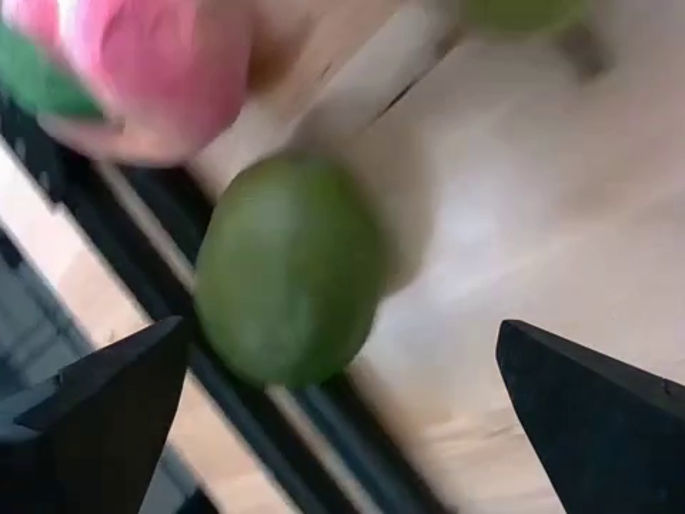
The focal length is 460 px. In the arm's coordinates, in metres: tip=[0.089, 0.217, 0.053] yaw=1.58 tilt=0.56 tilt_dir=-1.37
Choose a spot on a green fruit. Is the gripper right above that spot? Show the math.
Green fruit: pixel (286, 271)
Where the gripper would land: (445, 240)
Gap right in the image ≈ -0.037 m
Gap up in the image ≈ -0.004 m
Image right, in the arm's axes = (cos(yaw), sin(yaw)) = (cos(1.58), sin(1.58)) = (-0.009, 1.000)
Image up, in the arm's axes = (-sin(yaw), cos(yaw)) = (-1.000, -0.009)
Move = gap right × image right + gap up × image up = -0.037 × (-0.009, 1.000) + (-0.004) × (-1.000, -0.009) = (0.004, -0.037) m
Target = tip + move = (0.089, 0.217) + (0.004, -0.037) = (0.093, 0.180) m
Distance to move = √(0.004² + (-0.037)²) = 0.037 m
Lined up (within 0.02 m)? 0.037 ≥ 0.02, so no
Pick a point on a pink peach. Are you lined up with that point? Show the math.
Pink peach: pixel (144, 64)
Where the gripper would land: (445, 240)
Gap right in the image ≈ -0.065 m
Gap up in the image ≈ 0.059 m
Image right, in the arm's axes = (cos(yaw), sin(yaw)) = (cos(1.58), sin(1.58)) = (-0.009, 1.000)
Image up, in the arm's axes = (-sin(yaw), cos(yaw)) = (-1.000, -0.009)
Move = gap right × image right + gap up × image up = -0.065 × (-0.009, 1.000) + 0.059 × (-1.000, -0.009) = (-0.058, -0.066) m
Target = tip + move = (0.089, 0.217) + (-0.058, -0.066) = (0.031, 0.151) m
Distance to move = √((-0.058)² + (-0.066)²) = 0.088 m
Lined up (within 0.02 m)? 0.088 ≥ 0.02, so no
